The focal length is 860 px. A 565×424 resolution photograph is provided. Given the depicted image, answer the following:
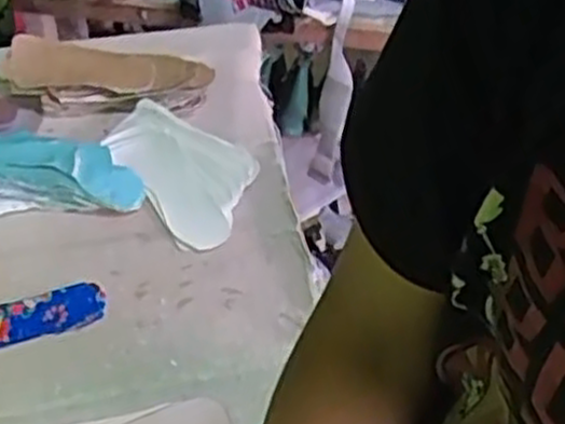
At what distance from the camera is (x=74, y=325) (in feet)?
2.700

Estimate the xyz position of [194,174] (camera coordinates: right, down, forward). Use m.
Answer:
(-0.098, -0.042, 0.962)

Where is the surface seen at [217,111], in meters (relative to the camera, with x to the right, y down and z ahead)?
(-0.076, -0.117, 1.014)

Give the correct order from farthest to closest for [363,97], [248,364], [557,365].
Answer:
1. [248,364]
2. [363,97]
3. [557,365]

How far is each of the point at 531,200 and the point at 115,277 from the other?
0.634 metres

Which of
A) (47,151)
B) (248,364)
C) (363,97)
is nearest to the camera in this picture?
(363,97)

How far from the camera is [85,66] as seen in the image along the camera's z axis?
98.1 centimetres

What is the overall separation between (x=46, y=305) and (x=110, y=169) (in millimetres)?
168

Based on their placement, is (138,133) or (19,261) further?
(138,133)

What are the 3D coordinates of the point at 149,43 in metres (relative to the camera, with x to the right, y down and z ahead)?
(-0.158, -0.199, 1.030)

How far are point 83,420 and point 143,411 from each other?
53 millimetres

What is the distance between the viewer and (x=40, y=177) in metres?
0.897

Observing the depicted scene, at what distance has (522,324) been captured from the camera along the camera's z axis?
28.6 centimetres

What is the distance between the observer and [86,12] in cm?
134.1

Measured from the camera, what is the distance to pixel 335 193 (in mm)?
1811

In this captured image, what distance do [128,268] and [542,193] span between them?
644 millimetres

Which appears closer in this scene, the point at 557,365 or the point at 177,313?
the point at 557,365

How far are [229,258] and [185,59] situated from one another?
26.4cm

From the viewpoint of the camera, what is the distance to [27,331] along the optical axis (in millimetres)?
812

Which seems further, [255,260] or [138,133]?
[138,133]

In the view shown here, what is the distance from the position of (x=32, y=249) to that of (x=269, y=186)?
0.257 meters

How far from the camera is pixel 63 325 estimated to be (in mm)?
821

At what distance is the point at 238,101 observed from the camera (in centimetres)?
102.4
